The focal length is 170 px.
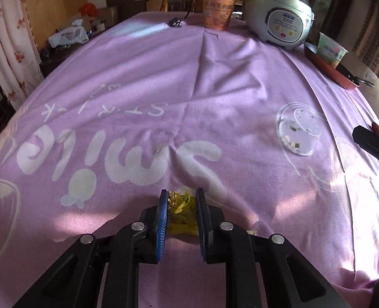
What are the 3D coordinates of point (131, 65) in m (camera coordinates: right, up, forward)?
(-0.091, 0.141, 0.230)

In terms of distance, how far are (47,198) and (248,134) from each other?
0.712 ft

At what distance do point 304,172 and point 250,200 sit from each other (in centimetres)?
8.0

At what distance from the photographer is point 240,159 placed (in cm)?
15.4

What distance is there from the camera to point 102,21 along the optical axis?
132.1 cm

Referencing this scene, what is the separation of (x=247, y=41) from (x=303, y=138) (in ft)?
1.128

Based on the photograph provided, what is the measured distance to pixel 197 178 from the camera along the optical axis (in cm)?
14.0

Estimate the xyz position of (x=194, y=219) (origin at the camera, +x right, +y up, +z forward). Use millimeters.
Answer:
(4, -47, 114)

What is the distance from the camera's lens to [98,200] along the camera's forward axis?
0.399ft

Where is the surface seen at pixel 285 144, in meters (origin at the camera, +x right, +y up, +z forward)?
(0.111, 0.011, 0.171)

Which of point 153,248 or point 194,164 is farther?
point 194,164

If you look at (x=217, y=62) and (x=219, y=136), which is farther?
(x=217, y=62)

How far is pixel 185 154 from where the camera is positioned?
0.152 m

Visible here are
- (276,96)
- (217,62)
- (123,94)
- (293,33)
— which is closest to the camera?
(123,94)

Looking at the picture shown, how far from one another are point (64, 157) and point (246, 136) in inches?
7.62

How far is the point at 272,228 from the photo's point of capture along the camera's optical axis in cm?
12.0

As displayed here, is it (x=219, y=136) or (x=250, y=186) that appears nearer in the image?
(x=250, y=186)

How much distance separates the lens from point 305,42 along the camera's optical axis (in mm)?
394

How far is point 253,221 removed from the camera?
123 mm

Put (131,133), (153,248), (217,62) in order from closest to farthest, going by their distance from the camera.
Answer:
(153,248) < (131,133) < (217,62)

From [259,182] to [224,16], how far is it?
0.465 m

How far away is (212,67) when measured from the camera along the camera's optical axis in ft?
0.793

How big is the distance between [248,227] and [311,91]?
29.4cm
